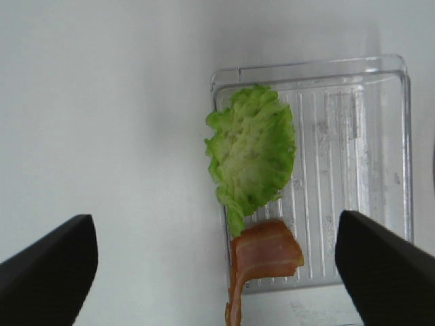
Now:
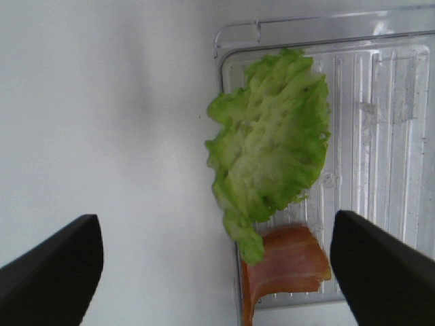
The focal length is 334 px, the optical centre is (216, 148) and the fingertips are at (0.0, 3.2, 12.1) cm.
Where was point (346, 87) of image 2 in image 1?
[305, 114]
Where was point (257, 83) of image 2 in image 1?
[238, 106]
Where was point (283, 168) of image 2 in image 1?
[262, 173]
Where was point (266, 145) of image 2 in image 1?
[248, 153]
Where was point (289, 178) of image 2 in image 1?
[267, 181]
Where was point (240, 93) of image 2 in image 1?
[227, 111]
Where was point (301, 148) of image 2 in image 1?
[275, 158]
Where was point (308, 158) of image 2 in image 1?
[281, 166]
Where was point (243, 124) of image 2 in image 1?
[230, 135]
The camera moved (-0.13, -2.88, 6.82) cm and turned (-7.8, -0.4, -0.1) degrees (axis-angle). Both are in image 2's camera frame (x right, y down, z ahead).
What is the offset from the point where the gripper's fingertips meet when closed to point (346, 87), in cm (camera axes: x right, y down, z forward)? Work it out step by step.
In image 1: (305, 114)
Lens distortion: small
Corrected for the turn = (305, 114) rotated by (7.8, 0.4, 0.1) degrees = (310, 67)
Shift in x = 310 - 346 = -36 px
Pixels from centre = 310 - 216 = 94 px
Depth = (focal length * move right - pixels from centre * move ahead) / shift = (334 * (-0.13) - 94 * 6.82) / (-36) = (-43.42 - 641.08) / (-36) = -684.5 / (-36) = 19.0 cm
Right of the camera = (x - centre x) * depth / focal length = (346 - 216) * 19.0 / 334 = 7.4 cm
Down from the camera = (y - centre y) * depth / focal length = (87 - 148) * 19.0 / 334 = -3.5 cm
Offset = (right, down, depth) - fingertips = (7.4, -3.5, 19.0) - (0.0, 3.2, 12.1) = (7.4, -6.7, 6.9) cm
Between the fingers? no
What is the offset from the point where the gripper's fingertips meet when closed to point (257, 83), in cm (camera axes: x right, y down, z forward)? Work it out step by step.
In image 1: (238, 106)
Lens distortion: small
Corrected for the turn = (238, 106) rotated by (7.8, 0.4, 0.1) degrees = (241, 59)
Shift in y = 59 - 83 = -24 px
Pixels from centre = 59 - 148 = -89 px
Depth = (focal length * move down - pixels from centre * move ahead) / shift = (334 * (-2.88) - (-89) * 6.82) / (-24) = (-961.92 - (-606.98)) / (-24) = -354.94 / (-24) = 14.8 cm
Right of the camera = (x - centre x) * depth / focal length = (257 - 216) * 14.8 / 334 = 1.8 cm
Down from the camera = (y - centre y) * depth / focal length = (83 - 148) * 14.8 / 334 = -2.9 cm
Offset = (right, down, depth) - fingertips = (1.8, -2.9, 14.8) - (0.0, 3.2, 12.1) = (1.8, -6.1, 2.7) cm
Between the fingers? no
